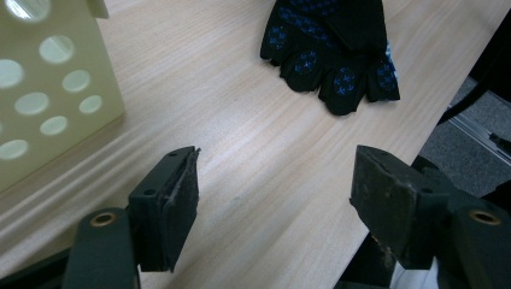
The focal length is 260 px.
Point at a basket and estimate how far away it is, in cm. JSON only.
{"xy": [48, 90], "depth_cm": 8.5}
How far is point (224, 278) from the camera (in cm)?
10.8
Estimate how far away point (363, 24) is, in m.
0.18
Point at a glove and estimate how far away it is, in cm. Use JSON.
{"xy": [336, 54], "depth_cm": 16.9}
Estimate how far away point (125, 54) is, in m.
0.15
